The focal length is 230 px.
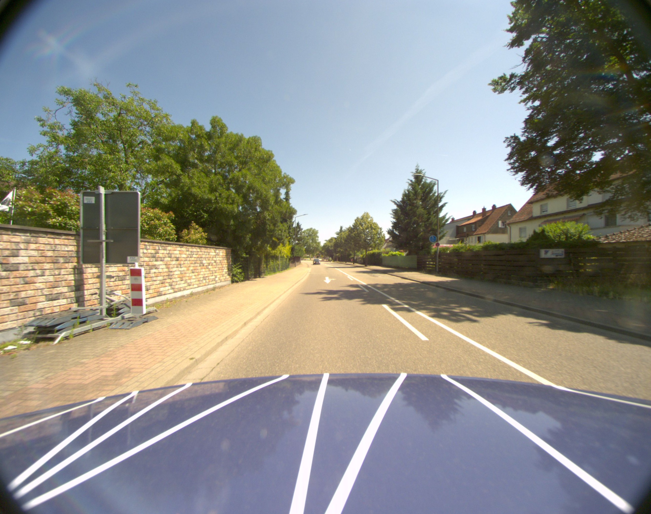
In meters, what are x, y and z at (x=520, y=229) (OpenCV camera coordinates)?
(28.30, -4.38, 33.40)

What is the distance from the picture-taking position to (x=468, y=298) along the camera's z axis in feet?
31.7

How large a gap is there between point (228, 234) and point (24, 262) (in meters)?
9.81

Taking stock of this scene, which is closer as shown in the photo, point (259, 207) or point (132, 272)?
point (132, 272)

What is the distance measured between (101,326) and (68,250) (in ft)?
5.79

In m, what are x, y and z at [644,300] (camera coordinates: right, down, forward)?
(10.40, 1.35, 7.48)

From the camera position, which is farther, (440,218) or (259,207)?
(440,218)

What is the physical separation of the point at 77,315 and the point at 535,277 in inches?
645

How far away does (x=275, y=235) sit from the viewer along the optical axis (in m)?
15.3

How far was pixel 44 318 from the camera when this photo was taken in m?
4.41

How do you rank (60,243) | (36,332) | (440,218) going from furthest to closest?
(440,218) > (60,243) > (36,332)

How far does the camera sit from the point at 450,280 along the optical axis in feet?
49.9

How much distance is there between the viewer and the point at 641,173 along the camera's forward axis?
1103cm

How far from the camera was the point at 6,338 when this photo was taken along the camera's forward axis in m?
3.90

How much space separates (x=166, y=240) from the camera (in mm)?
8417

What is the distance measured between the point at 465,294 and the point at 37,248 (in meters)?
13.0

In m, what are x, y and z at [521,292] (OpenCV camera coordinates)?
(8.86, 1.49, 10.40)

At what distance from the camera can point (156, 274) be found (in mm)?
7334

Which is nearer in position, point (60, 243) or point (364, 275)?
point (60, 243)

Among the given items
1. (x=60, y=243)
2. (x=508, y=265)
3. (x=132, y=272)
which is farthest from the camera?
(x=508, y=265)

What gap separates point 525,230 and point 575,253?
91.3 feet

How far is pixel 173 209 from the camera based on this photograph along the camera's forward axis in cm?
1158

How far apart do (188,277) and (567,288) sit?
52.8 feet
